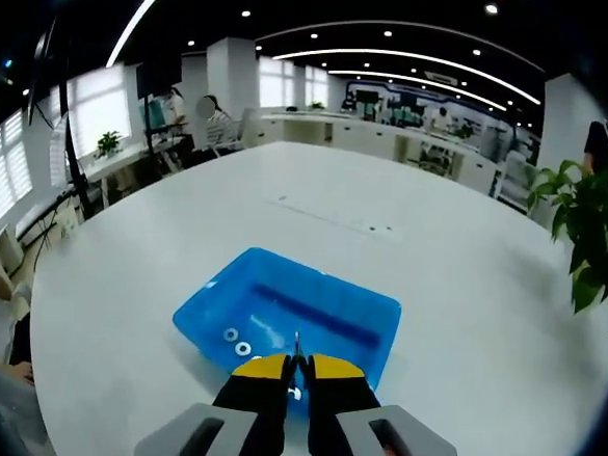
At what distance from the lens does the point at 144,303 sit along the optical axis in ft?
0.707

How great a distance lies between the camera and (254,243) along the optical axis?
0.330 metres

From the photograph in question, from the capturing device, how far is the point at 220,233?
35.1 cm

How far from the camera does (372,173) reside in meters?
0.641

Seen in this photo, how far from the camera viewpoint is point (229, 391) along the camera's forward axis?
0.193 ft

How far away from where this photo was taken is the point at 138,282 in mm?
246

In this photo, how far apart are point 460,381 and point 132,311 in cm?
39.1

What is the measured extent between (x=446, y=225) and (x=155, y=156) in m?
2.221

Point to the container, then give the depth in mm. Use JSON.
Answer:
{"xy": [306, 293], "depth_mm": 219}

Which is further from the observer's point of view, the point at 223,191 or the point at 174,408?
the point at 223,191

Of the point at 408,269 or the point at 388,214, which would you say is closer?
the point at 408,269

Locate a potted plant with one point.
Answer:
(585, 221)

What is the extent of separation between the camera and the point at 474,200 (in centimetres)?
55.0

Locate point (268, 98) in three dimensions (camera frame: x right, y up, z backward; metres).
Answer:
(-0.780, 3.027, -4.410)

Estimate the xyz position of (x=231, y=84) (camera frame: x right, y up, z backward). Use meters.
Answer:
(-1.226, 2.545, -3.102)

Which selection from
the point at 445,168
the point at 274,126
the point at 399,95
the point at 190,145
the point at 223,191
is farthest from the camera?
the point at 399,95

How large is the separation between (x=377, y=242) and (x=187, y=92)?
460.2 cm

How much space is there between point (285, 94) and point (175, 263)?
5.544 meters

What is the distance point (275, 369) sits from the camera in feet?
0.251
